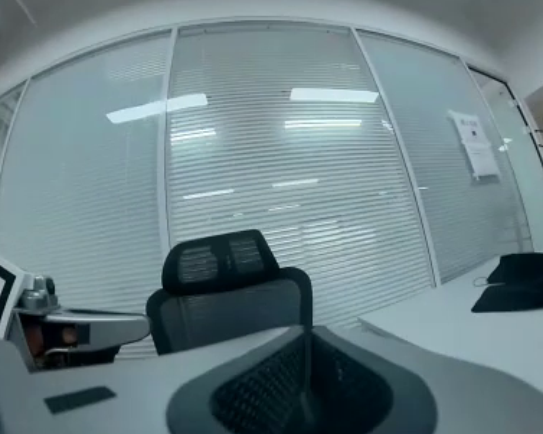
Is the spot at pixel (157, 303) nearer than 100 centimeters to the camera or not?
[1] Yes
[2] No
1
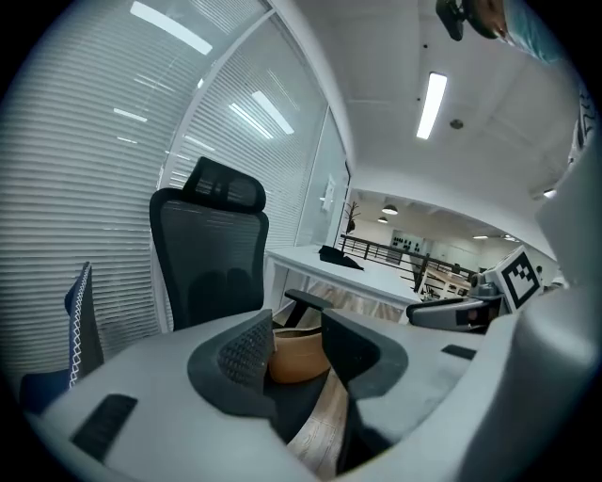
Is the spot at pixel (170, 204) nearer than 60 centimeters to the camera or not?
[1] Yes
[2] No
1
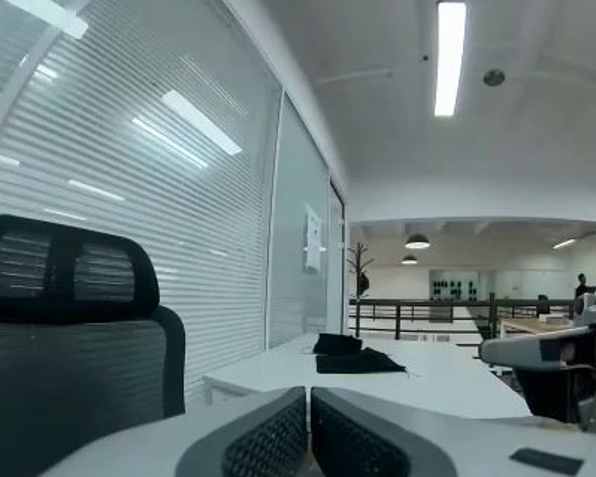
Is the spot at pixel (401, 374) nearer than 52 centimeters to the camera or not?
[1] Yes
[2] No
2
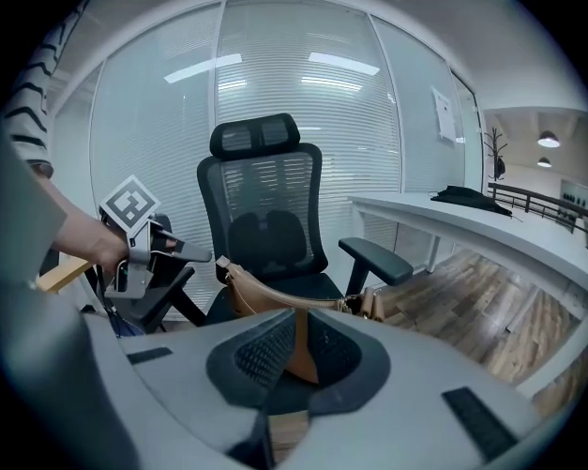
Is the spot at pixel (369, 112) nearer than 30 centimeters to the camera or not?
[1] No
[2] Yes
1
